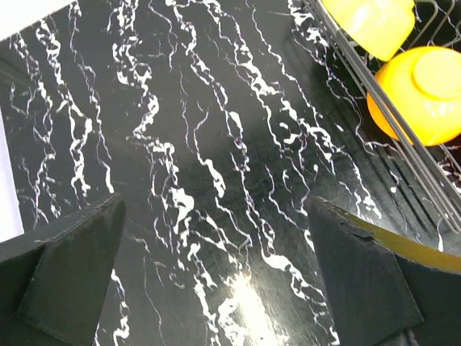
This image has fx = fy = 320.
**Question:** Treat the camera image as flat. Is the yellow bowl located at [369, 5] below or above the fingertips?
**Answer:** above

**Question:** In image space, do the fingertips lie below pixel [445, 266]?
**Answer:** no

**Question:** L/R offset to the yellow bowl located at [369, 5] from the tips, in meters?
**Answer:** right: 0.151

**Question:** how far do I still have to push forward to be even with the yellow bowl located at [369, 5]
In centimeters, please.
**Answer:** 24.3

